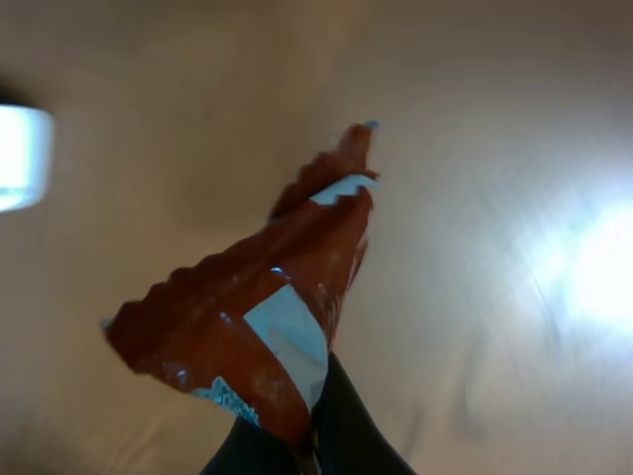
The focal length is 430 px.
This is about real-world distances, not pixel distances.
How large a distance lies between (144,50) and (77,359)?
310mm

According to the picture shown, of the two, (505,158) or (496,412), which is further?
(496,412)

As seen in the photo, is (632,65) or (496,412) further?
(496,412)

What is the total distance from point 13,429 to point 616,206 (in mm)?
635

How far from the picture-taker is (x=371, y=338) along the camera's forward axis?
33.9 cm

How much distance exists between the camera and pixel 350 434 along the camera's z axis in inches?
2.41

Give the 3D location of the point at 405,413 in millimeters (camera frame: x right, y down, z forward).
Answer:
(72, 145, 355)

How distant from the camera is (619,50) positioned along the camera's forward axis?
24.4cm

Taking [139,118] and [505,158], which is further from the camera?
[139,118]

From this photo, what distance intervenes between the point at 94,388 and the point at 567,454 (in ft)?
1.42

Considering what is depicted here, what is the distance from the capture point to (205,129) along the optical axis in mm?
310

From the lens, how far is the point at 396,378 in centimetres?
34.6

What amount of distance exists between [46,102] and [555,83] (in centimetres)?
36.4

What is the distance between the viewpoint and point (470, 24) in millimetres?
254

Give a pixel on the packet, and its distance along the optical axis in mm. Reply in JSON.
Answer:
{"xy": [260, 323], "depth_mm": 92}

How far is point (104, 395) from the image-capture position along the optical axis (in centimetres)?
42.8

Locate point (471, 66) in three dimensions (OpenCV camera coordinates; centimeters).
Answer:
(9.3, -10.3, 26.1)

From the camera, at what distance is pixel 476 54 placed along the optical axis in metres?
0.26
